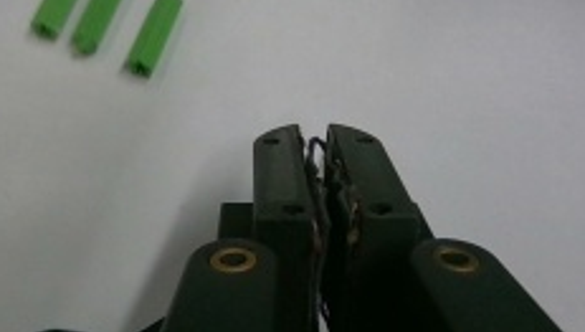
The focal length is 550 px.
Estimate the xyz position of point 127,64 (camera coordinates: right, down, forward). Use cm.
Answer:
(-4.0, -2.4, 12.9)

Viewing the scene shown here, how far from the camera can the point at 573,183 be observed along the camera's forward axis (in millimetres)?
144

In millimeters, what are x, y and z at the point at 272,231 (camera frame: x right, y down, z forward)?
(-3, 9, 76)

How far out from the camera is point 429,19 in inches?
6.30

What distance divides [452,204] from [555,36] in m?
0.07

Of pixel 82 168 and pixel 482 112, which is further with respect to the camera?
pixel 482 112

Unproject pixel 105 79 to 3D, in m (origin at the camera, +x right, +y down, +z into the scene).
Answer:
(-0.044, -0.020, 0.126)

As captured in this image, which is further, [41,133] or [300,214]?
[41,133]

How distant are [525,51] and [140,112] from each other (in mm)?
112

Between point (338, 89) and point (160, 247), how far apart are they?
0.06m

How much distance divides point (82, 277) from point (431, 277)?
2.71 inches

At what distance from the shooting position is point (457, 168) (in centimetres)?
13.7

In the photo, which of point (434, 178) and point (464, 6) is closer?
point (434, 178)

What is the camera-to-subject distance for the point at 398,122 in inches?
5.51

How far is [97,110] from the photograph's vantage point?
122 mm

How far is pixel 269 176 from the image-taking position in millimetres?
88

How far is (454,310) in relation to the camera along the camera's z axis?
61mm

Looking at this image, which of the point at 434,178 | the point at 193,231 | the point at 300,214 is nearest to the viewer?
the point at 300,214

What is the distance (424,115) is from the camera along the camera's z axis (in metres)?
0.14

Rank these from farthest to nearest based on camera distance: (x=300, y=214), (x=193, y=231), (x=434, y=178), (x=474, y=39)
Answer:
(x=474, y=39), (x=434, y=178), (x=193, y=231), (x=300, y=214)

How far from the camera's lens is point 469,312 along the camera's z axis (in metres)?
0.06

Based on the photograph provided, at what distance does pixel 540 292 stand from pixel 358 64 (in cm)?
7.0

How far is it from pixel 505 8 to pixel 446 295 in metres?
0.13
